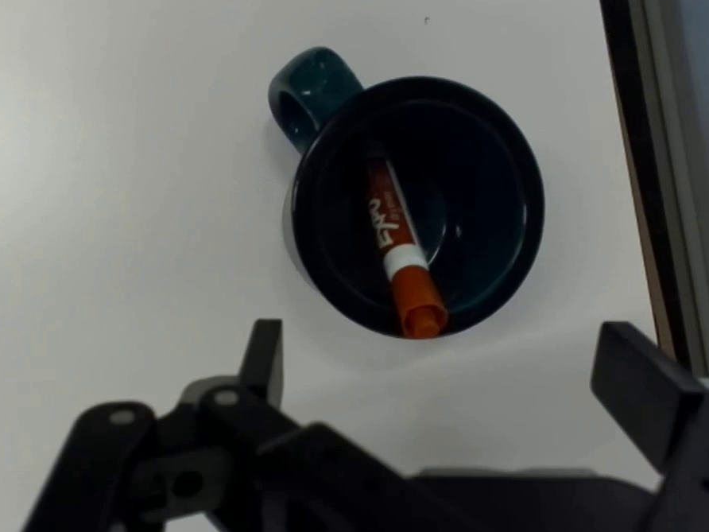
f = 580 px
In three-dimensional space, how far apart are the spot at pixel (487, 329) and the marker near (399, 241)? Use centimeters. About 11.8 centimeters
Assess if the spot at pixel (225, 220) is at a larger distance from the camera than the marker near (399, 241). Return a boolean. True
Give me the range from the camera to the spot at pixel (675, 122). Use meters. About 1.123 meters
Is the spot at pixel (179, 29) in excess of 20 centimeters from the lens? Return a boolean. True
